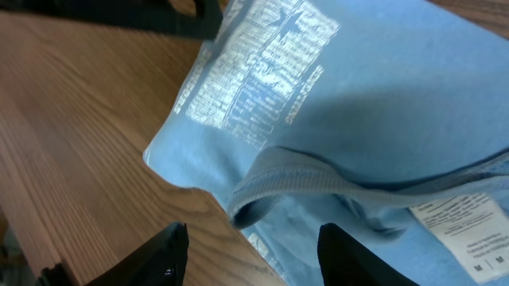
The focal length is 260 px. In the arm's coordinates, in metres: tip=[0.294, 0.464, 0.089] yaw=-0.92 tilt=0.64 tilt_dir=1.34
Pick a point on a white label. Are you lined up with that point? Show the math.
White label: at (465, 218)
Going straight down, the gripper lands at: (311, 197)
Offset right in the picture: about 0.077 m
Offset up in the picture: about 0.002 m
Picture right, in the arm's axes = (cos(yaw), sin(yaw)) = (cos(-0.92), sin(-0.92)) = (0.606, -0.796)
Picture up, in the arm's axes = (-sin(yaw), cos(yaw)) = (0.796, 0.606)
Move = offset right * picture right + offset up * picture up = 0.077 * (0.606, -0.796) + 0.002 * (0.796, 0.606) = (0.048, -0.060) m
Target = tip + move = (0.294, 0.464) + (0.048, -0.060) = (0.342, 0.404) m
Length of the move = sqrt(0.048^2 + (-0.060)^2) = 0.077 m
Lined up (within 0.02 m)? 0.077 >= 0.02, so no
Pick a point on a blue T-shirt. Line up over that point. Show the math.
Blue T-shirt: at (352, 87)
Going straight down, the gripper lands at: (311, 197)
Offset right in the picture: about 0.032 m
Offset up in the picture: about 0.062 m
Picture right, in the arm's axes = (cos(yaw), sin(yaw)) = (cos(-0.92), sin(-0.92)) = (0.606, -0.796)
Picture up, in the arm's axes = (-sin(yaw), cos(yaw)) = (0.796, 0.606)
Move = offset right * picture right + offset up * picture up = 0.032 * (0.606, -0.796) + 0.062 * (0.796, 0.606) = (0.069, 0.012) m
Target = tip + move = (0.294, 0.464) + (0.069, 0.012) = (0.363, 0.476) m
Length of the move = sqrt(0.069^2 + 0.012^2) = 0.070 m
Lined up to begin with (within 0.02 m)? 0.070 >= 0.02, so no
